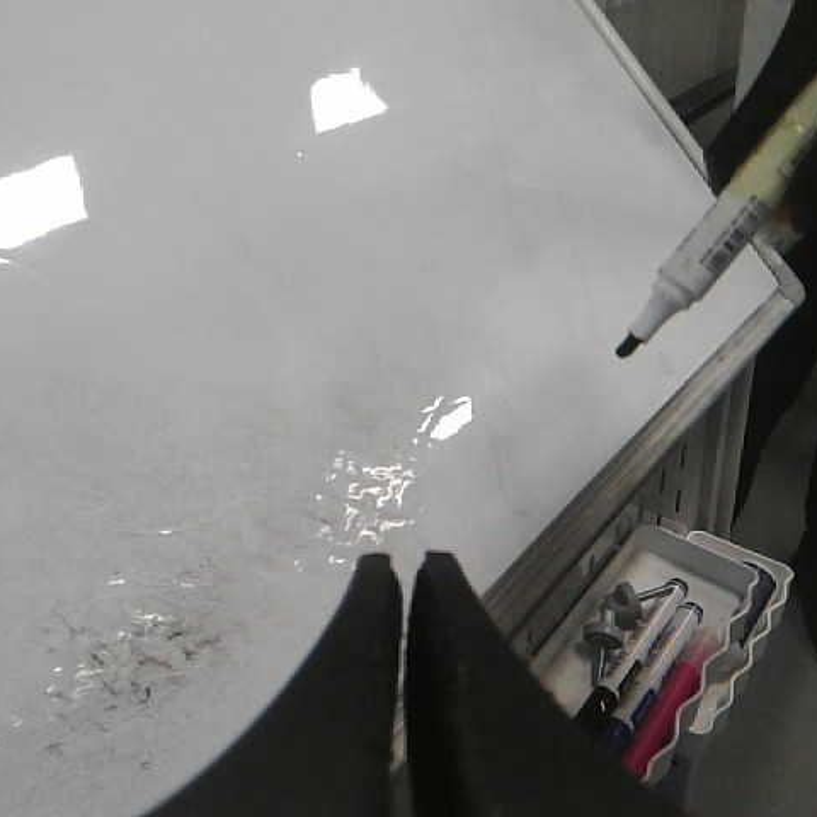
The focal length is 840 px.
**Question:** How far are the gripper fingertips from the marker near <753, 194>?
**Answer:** The gap is 17.8 cm.

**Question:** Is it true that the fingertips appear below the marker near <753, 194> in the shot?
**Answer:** Yes.

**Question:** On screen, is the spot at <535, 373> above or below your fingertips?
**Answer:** In the 2D image, the spot at <535, 373> is above the fingertips.

